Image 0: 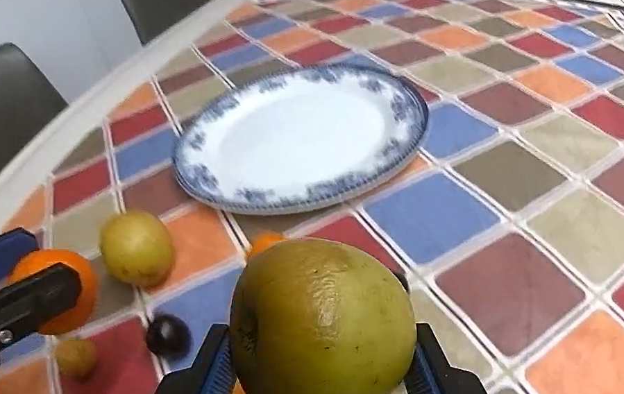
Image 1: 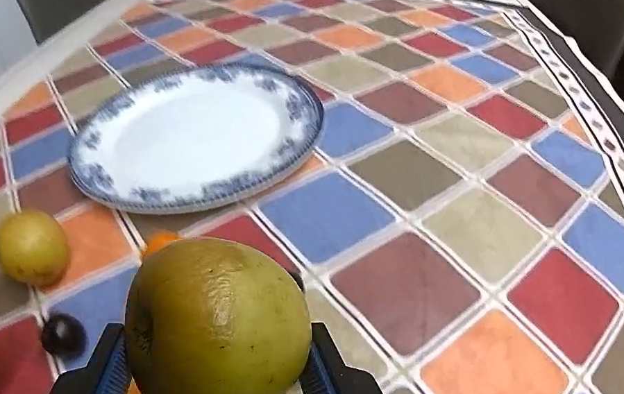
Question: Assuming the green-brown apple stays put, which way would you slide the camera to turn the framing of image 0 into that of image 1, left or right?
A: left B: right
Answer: B: right

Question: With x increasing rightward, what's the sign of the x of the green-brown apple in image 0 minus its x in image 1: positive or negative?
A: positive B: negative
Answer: A: positive

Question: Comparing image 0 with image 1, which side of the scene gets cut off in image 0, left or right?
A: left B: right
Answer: B: right

